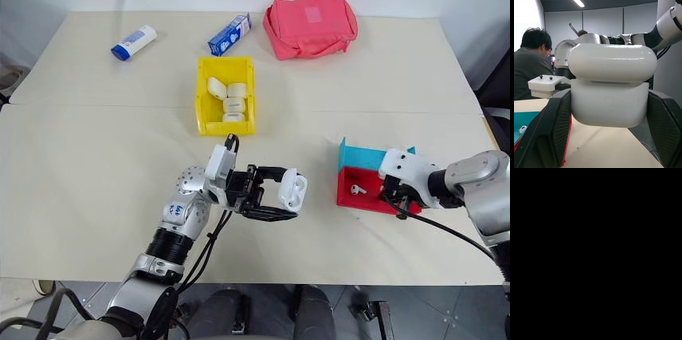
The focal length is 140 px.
the seated person at 522,70 depth value (cm): 88.3
camera proximity the spot at 554,162 vs the spot at 523,40: spot at 554,162
camera depth of the spot at 555,103 (cm): 7.4
the spot at 626,105 depth from viewpoint (cm): 8.2
shallower of the spot at 636,96 and the spot at 652,32: spot at 636,96
the spot at 623,108 depth (cm): 8.2
Distance (the spot at 554,162, the seated person at 522,70) (cm): 95.0
measured distance the spot at 555,103 to the spot at 523,40 (cm): 104.6
